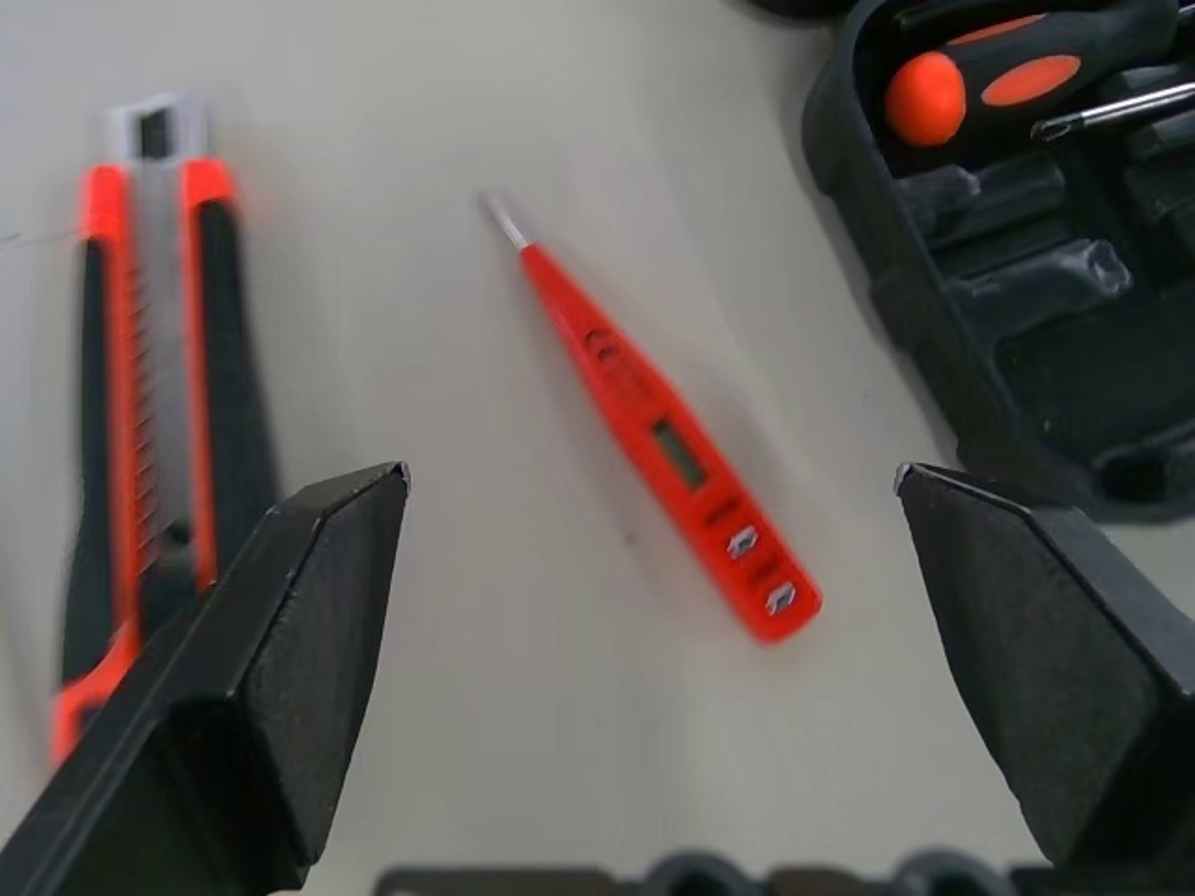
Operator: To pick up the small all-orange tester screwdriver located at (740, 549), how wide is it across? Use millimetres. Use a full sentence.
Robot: A gripper closing on the small all-orange tester screwdriver located at (740, 549) needs an opening of about 16 mm.
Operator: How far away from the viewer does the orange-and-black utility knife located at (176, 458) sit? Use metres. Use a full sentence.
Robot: The distance between the lens and the orange-and-black utility knife located at (176, 458) is 0.146 m.
